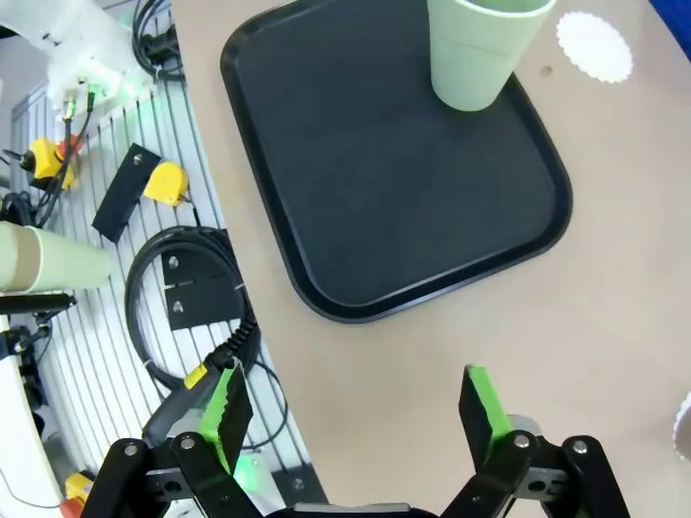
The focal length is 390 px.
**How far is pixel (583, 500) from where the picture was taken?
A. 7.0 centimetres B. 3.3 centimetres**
A.

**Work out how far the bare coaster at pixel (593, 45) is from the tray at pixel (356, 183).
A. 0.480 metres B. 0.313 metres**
B.

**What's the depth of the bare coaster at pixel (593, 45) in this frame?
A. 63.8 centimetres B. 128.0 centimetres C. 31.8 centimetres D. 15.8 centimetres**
C.

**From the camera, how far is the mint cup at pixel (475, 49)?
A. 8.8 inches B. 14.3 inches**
A.

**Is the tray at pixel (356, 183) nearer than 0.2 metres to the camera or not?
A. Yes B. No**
B.

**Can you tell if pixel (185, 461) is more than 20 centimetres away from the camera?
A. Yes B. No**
B.

